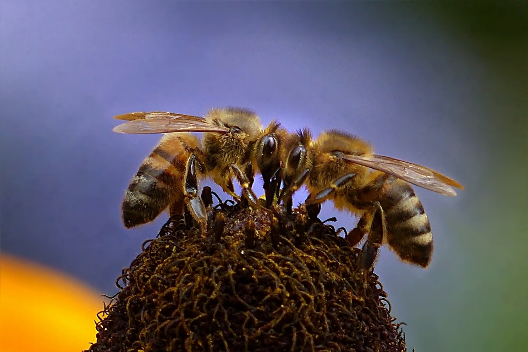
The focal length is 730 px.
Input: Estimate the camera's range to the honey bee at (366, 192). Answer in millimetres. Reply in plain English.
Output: From the viewpoint of this photo, the honey bee at (366, 192) is 54 mm away.
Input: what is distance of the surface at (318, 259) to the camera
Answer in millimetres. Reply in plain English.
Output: Looking through the camera, the surface at (318, 259) is about 48 mm away.
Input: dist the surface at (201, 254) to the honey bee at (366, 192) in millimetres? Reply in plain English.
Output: The straight-line distance between the surface at (201, 254) and the honey bee at (366, 192) is 15 mm.
